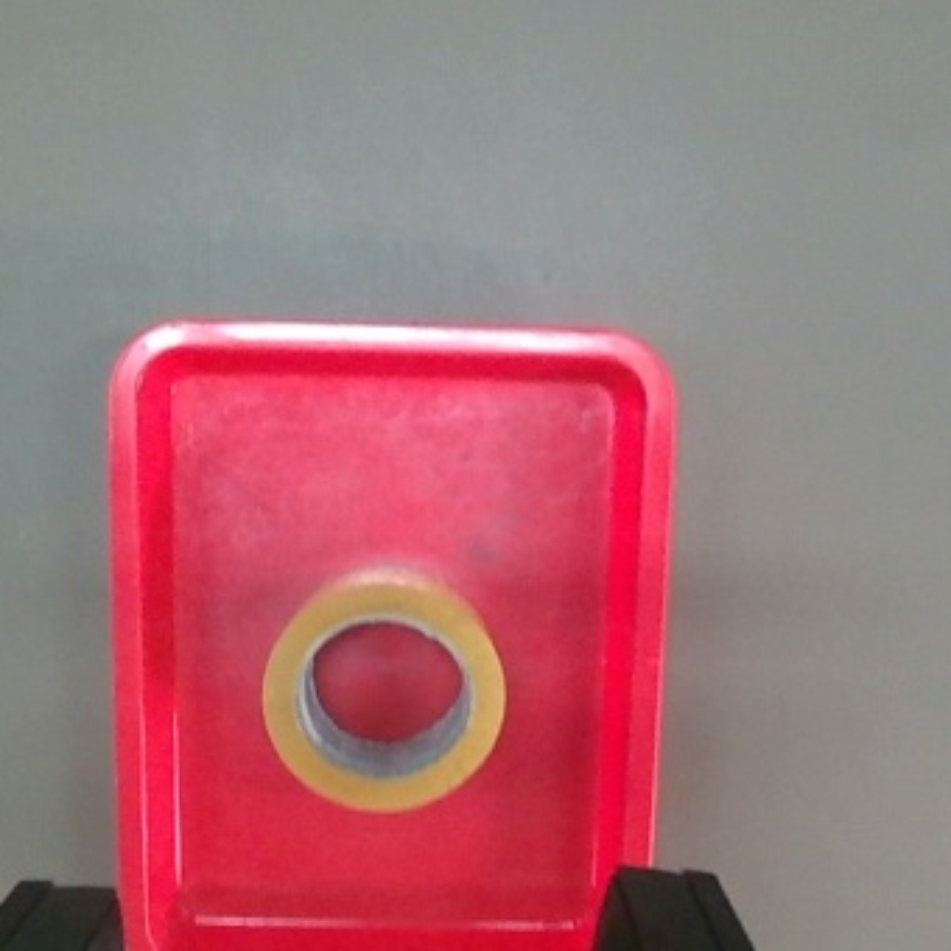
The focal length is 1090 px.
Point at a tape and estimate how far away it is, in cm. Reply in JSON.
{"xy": [356, 773], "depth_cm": 51.3}
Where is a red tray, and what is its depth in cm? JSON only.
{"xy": [392, 535], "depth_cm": 54.4}
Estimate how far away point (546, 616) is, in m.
0.551
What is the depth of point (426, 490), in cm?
54.1
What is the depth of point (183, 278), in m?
0.526
